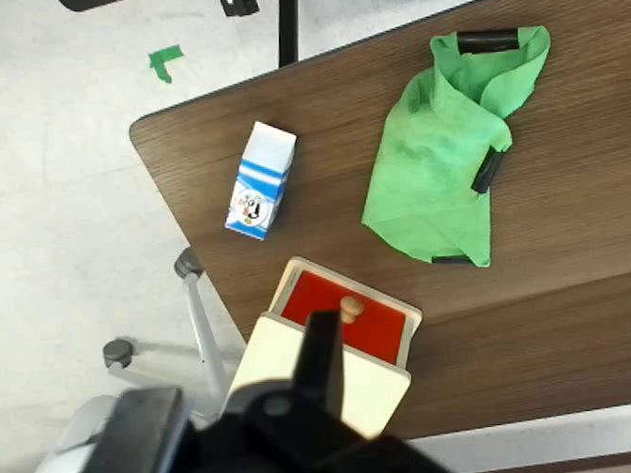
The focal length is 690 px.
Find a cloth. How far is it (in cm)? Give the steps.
Location: (425, 210)
Edges: (387, 117), (506, 150)
Size in the image = √((506 - 387)² + (150 - 117)²) = 123 px
Real size ≈ 10.9 cm
Depth = focal length · real size / size in the image = 690 · 10.9 / 123 = 61.1 cm
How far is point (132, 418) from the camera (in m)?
0.107
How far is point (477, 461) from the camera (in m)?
1.854
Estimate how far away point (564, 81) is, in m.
0.575
